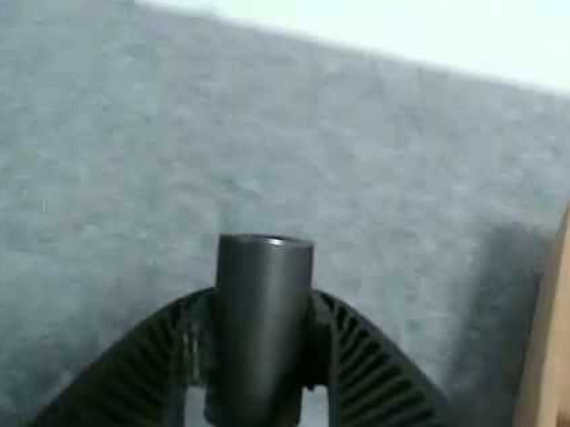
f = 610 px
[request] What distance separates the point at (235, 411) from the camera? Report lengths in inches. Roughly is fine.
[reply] 5 in
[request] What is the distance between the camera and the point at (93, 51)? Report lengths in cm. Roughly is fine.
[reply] 37 cm
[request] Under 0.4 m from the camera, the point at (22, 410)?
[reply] yes
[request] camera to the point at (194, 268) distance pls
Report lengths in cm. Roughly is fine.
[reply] 25 cm
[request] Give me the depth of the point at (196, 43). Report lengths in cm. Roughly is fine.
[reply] 39 cm
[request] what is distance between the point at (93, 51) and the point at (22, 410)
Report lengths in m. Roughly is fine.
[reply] 0.24 m
